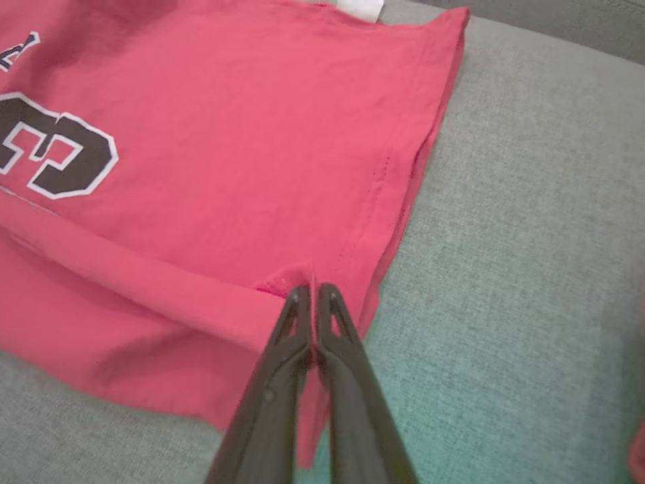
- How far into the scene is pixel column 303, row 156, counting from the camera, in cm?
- 16.5 centimeters.
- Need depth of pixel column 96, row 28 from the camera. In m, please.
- 0.190 meters.
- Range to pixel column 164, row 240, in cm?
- 14.7 centimeters.
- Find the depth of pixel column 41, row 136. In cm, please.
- 16.9 centimeters.
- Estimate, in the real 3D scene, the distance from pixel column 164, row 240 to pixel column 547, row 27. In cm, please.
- 36.5 centimeters.
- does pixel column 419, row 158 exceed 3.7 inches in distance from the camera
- Yes.
